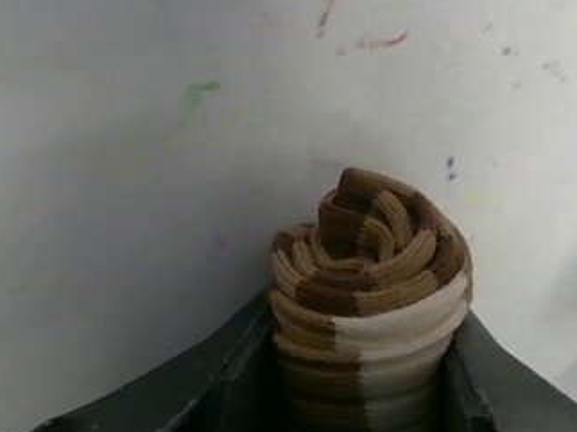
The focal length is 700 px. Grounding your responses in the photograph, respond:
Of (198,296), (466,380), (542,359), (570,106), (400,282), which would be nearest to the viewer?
(466,380)

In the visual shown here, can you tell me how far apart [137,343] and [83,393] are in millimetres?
13

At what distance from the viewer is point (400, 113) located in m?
0.160

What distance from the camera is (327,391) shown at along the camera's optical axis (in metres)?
0.113

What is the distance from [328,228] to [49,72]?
0.053 meters

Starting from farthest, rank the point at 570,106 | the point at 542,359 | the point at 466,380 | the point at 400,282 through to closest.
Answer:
the point at 542,359
the point at 570,106
the point at 400,282
the point at 466,380

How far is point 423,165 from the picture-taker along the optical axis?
167 millimetres

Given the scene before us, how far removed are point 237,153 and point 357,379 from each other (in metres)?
0.053

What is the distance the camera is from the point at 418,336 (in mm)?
111

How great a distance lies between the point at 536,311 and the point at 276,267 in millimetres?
114

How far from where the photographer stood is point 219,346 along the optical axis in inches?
4.22

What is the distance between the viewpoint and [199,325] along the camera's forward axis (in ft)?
0.480

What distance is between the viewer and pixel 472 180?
0.176 meters

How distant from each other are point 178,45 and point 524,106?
96 mm

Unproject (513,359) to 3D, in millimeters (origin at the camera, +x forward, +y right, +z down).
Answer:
(98, 32, 21)

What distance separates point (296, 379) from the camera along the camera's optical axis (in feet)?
0.379

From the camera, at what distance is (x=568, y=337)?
0.217 m

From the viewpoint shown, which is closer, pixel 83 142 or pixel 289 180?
pixel 83 142

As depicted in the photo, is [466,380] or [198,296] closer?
[466,380]

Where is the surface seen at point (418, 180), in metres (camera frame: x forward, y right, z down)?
(0.167, 0.031, -0.009)

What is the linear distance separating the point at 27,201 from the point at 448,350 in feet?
0.243

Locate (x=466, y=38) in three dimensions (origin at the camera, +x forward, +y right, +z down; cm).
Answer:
(16.4, 4.3, -4.3)

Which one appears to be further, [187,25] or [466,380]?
[187,25]
